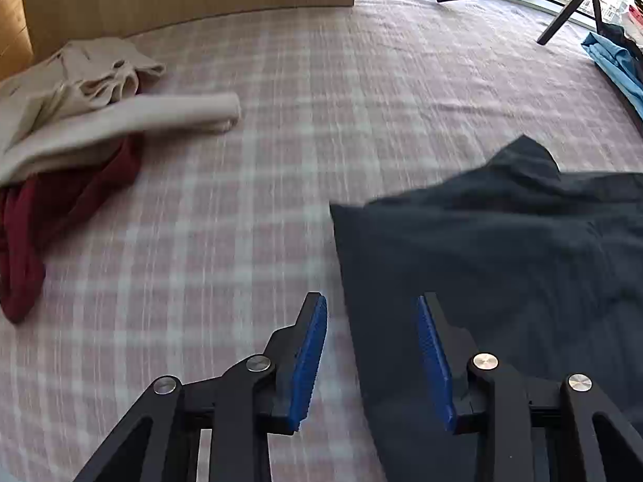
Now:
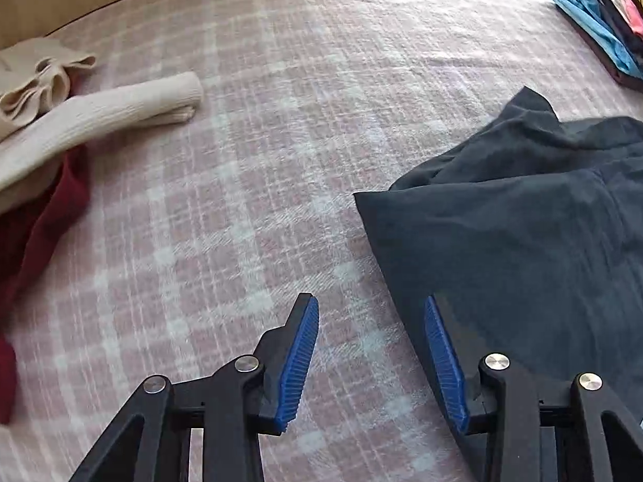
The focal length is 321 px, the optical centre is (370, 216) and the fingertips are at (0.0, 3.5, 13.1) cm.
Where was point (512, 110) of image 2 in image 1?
[502, 154]
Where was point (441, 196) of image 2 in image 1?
[404, 216]
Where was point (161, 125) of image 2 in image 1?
[204, 131]
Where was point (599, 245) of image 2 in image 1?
[578, 292]
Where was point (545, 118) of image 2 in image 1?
[539, 165]
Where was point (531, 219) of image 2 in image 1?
[496, 252]
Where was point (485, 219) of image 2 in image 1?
[442, 242]
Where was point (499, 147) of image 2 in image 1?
[477, 185]
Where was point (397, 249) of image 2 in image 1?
[357, 254]
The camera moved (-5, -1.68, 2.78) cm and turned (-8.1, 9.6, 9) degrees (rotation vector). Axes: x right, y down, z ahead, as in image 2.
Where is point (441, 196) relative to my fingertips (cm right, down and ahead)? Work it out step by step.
In image 1: (404, 216)
Lens distortion: small
Corrected for the turn = (404, 216) rotated by (8.1, -9.6, -9) degrees = (346, 169)
Parallax in x = 346 - 441 = -95 px
Pixels from centre = 346 - 370 = -24 px
Depth = (focal length * move right - pixels from centre * move ahead) / parallax = (321 * (-5) - (-24) * 2.78) / (-95) = (-1605 - (-66.72)) / (-95) = -1538.28 / (-95) = 16.2 cm
Right of the camera = (x - centre x) * depth / focal length = (441 - 370) * 16.2 / 321 = 3.6 cm
Down from the camera = (y - centre y) * depth / focal length = (196 - 216) * 16.2 / 321 = -1.0 cm
From the fingertips = (right, down, depth) - fingertips = (3.6, -1.0, 16.2) - (0.0, 3.5, 13.1) = (3.6, -4.5, 3.1) cm
Between the fingers? no
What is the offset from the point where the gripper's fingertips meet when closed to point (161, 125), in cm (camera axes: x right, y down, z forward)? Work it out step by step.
In image 1: (204, 131)
Lens distortion: too large to triangulate
Estimated depth: about 16.9 cm
Right of the camera: about -13.5 cm
Down from the camera: about -5.9 cm
From the fingertips = (right, down, depth) - fingertips = (-13.5, -5.9, 16.9) - (0.0, 3.5, 13.1) = (-13.5, -9.4, 3.8) cm
Between the fingers? no
